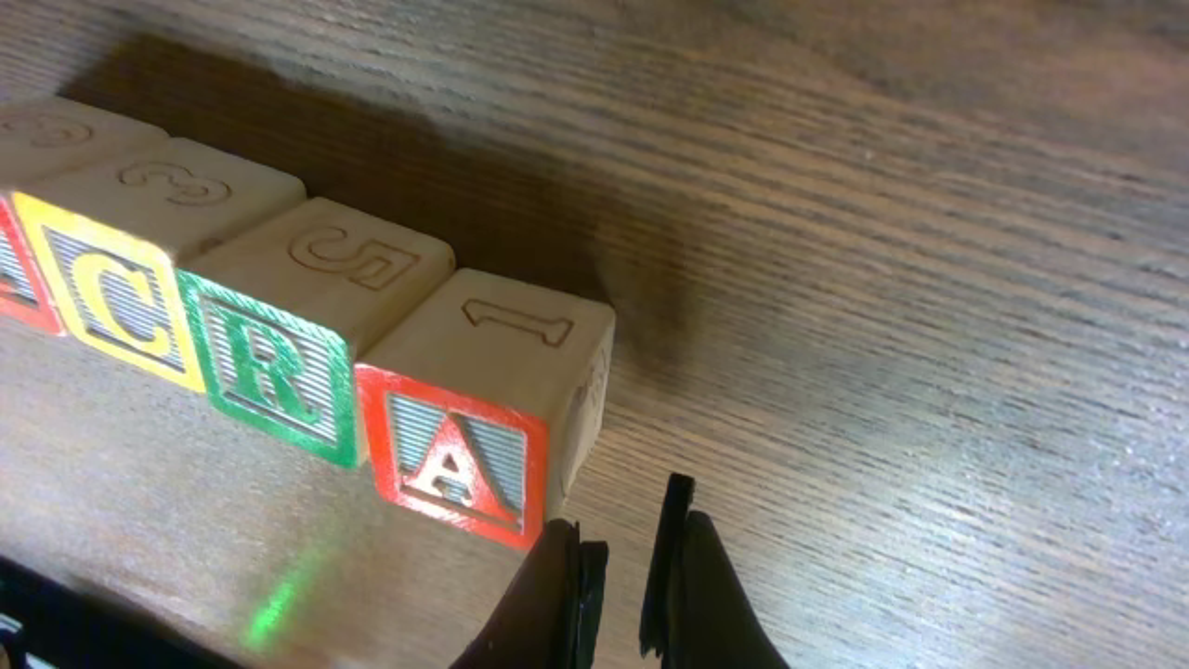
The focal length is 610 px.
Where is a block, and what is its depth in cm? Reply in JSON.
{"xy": [480, 380], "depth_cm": 8.5}
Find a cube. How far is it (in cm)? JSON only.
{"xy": [307, 287], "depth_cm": 8.9}
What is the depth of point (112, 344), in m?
0.10
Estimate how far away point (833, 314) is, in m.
0.09
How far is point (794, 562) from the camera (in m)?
0.12
